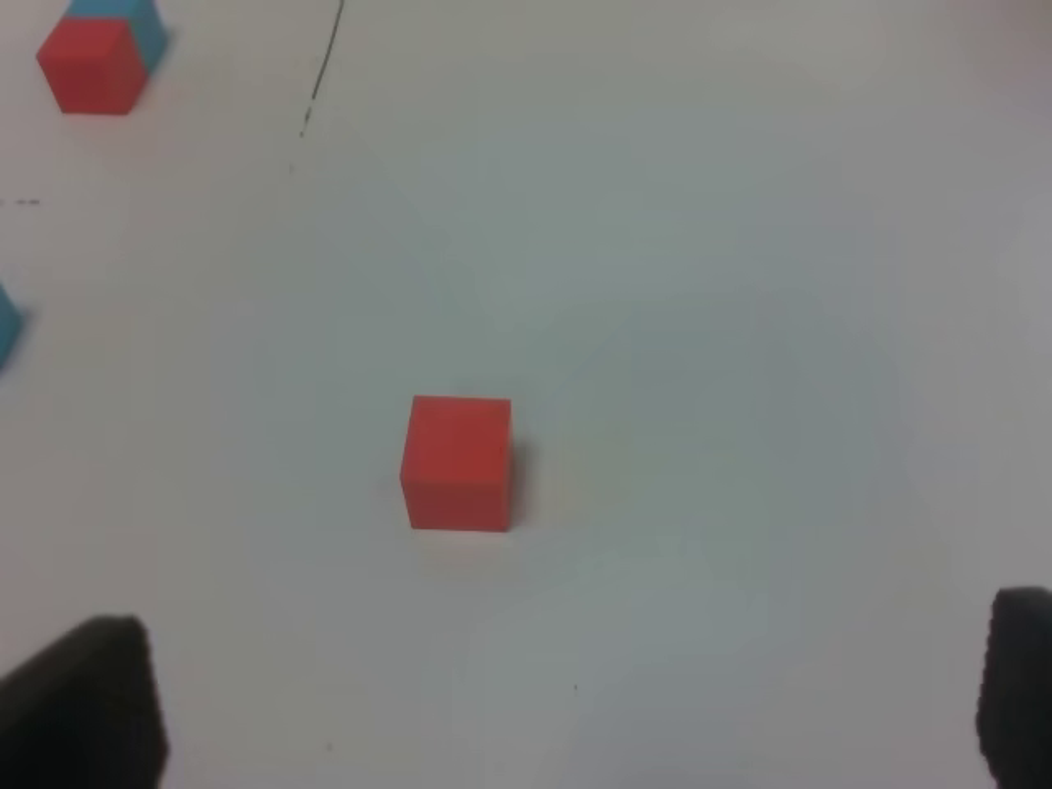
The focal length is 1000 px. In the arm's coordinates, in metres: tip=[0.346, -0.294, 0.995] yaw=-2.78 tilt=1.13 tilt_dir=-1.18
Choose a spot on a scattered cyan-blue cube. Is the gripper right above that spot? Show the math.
Scattered cyan-blue cube: at (5, 319)
Going straight down, the gripper lands: below the image
Offset right in the image ≈ -0.244 m
Offset up in the image ≈ 0.284 m
Image right, in the arm's axes = (cos(yaw), sin(yaw)) = (cos(-2.78), sin(-2.78)) = (-0.935, -0.354)
Image up, in the arm's axes = (-sin(yaw), cos(yaw)) = (0.354, -0.935)
Move = offset right × image right + offset up × image up = -0.244 × (-0.935, -0.354) + 0.284 × (0.354, -0.935) = (0.329, -0.179) m
New position = tip + move = (0.346, -0.294) + (0.329, -0.179) = (0.675, -0.473) m
Length of the move = √(0.329² + (-0.179)²) = 0.375 m
Lined up (within 0.02 m)? 0.375 ≥ 0.02, so no
